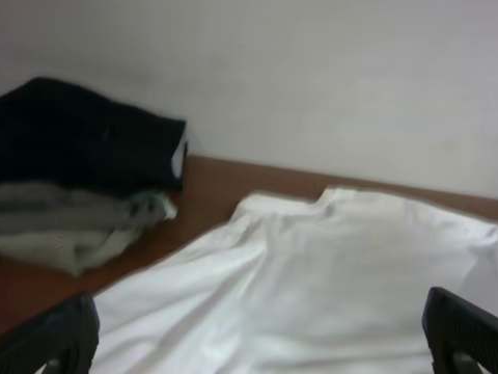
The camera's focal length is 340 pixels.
Is the white cloth at (288, 295) less than 20 cm away from the gripper tips or not?
A) No B) Yes
A
Is 20 cm more than the distance from the fingertips to the dark cloth at (51, 134)?
A) No B) Yes
A
